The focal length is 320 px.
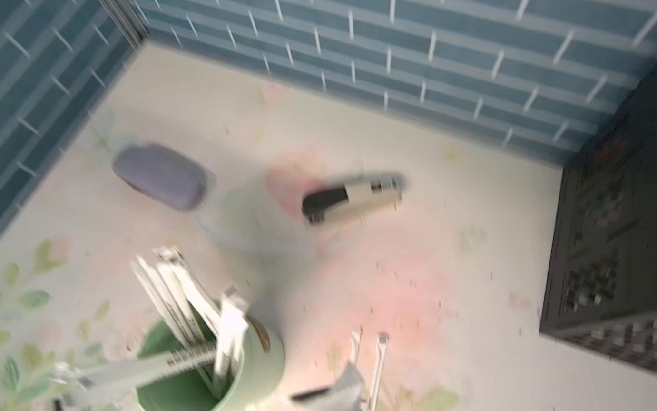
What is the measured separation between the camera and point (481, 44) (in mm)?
438

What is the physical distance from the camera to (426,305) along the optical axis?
443 millimetres

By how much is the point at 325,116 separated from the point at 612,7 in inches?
15.60

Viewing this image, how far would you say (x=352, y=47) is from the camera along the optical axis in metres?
0.558

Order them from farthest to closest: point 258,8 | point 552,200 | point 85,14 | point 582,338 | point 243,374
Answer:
1. point 85,14
2. point 258,8
3. point 552,200
4. point 582,338
5. point 243,374

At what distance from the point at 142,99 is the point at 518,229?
70.9 centimetres

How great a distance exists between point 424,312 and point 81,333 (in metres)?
0.504

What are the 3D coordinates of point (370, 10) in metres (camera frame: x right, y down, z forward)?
(0.062, -0.261, 0.494)

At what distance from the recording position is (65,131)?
2.179ft

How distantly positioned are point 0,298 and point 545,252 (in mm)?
838

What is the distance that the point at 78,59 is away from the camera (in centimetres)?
65.8

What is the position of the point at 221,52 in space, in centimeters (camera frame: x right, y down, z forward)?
(-22.0, -29.0, 70.5)

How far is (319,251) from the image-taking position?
1.607 ft

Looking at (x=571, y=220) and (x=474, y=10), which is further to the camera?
(x=571, y=220)

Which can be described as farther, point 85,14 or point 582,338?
point 85,14

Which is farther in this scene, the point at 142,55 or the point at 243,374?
the point at 142,55

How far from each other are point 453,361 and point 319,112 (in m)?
0.442

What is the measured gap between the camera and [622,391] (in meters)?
0.377

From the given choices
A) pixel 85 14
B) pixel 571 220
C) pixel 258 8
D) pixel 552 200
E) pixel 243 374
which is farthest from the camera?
pixel 85 14

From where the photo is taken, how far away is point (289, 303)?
0.460 m

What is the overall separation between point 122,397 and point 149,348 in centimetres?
19.4

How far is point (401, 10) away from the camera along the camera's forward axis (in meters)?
0.467

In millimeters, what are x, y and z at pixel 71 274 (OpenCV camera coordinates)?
(-406, 103, 510)
